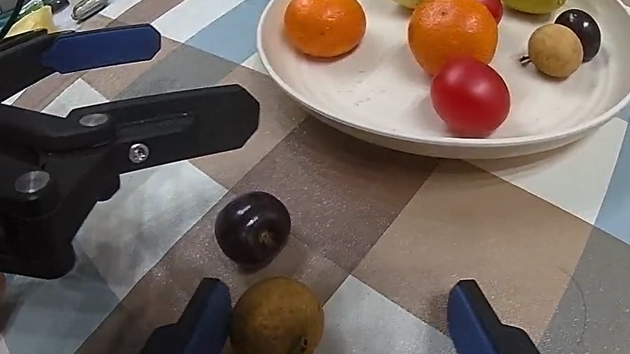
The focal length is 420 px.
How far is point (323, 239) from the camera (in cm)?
16.2
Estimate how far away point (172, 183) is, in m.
0.193
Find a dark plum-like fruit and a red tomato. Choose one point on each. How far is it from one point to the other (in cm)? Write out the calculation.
Dark plum-like fruit: at (255, 223), depth ~ 14.6 cm
Red tomato: at (471, 97), depth ~ 15.8 cm
Gap in the image plane ~ 9.6 cm
Depth gap = 15.8 - 14.6 = 1.2 cm
Straight-line distance = sqrt(gap in the image plane**2 + depth gap**2) = sqrt(9.6**2 + 1.2**2) = 9.7 cm
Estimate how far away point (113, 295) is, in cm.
15.9
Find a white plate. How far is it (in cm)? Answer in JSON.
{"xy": [372, 94], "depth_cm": 20.4}
